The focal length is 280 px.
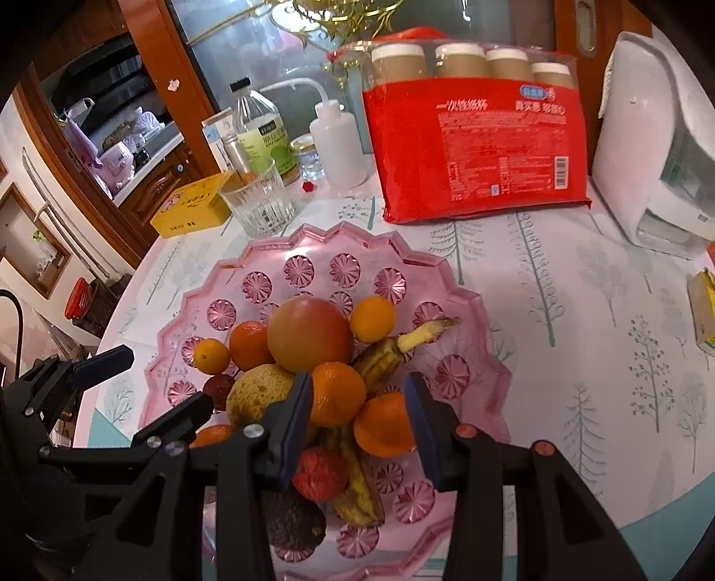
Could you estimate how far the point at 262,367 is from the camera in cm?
18.2

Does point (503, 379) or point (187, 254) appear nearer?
point (503, 379)

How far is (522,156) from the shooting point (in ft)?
0.724

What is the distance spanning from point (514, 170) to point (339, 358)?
0.855 ft

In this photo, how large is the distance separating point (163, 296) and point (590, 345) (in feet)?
1.767

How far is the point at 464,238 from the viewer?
11.00 inches

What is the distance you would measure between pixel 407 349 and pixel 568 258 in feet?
0.747

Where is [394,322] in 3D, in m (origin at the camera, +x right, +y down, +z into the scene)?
(0.026, 0.011, 0.197)

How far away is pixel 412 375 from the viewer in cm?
11.4

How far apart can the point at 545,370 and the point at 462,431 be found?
17.2 cm

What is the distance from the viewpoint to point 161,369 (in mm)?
193

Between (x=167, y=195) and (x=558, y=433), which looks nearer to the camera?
(x=558, y=433)

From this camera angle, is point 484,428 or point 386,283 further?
point 386,283

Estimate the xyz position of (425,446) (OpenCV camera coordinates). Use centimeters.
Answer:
(2.2, 4.6, 8.1)

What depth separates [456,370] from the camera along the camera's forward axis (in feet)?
0.537

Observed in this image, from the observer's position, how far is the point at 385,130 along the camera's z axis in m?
0.225

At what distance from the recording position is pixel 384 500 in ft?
0.458
